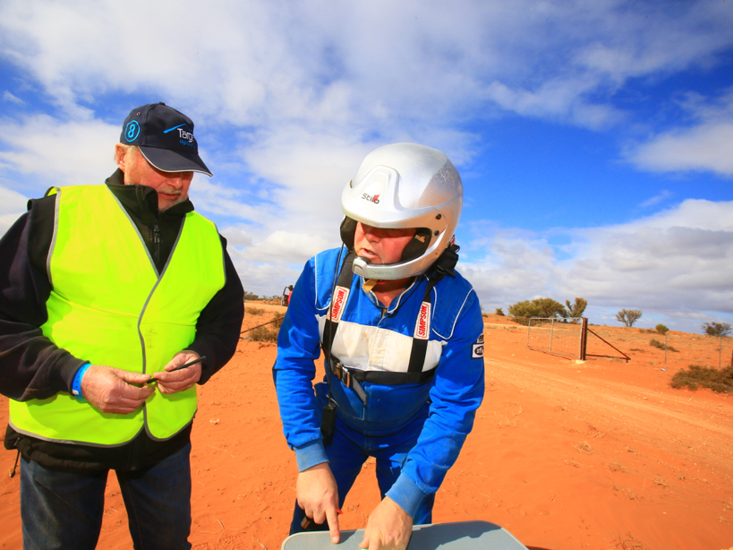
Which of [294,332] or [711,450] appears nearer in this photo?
[294,332]

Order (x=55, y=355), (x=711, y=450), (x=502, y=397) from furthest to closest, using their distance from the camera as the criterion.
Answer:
(x=502, y=397) → (x=711, y=450) → (x=55, y=355)

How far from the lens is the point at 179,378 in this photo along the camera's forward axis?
5.92 feet

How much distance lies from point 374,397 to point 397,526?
0.58m

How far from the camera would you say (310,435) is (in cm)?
169

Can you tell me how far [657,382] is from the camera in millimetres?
12993

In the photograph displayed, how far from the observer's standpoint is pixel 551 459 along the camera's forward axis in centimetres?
557

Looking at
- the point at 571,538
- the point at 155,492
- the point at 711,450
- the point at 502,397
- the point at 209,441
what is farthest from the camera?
the point at 502,397

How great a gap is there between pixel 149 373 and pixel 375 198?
53.2 inches

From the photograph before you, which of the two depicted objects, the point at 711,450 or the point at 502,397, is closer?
the point at 711,450

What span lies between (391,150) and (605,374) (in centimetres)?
1523

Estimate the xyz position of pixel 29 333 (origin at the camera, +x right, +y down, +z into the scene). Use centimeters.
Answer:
(-142, 25, 158)

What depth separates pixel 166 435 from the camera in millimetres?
1876

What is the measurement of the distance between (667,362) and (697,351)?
765 cm

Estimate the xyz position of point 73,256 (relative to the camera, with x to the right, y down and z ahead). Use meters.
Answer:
(-1.28, -0.08, 1.64)

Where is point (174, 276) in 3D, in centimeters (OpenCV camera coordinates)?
(-96, 1, 188)

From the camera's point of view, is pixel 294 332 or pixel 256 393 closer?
pixel 294 332

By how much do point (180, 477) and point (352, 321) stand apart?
1234mm

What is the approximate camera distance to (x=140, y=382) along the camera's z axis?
168cm

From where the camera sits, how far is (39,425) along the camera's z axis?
162cm

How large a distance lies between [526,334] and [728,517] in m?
24.5

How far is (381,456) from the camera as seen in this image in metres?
2.10

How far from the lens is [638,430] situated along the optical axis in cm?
748
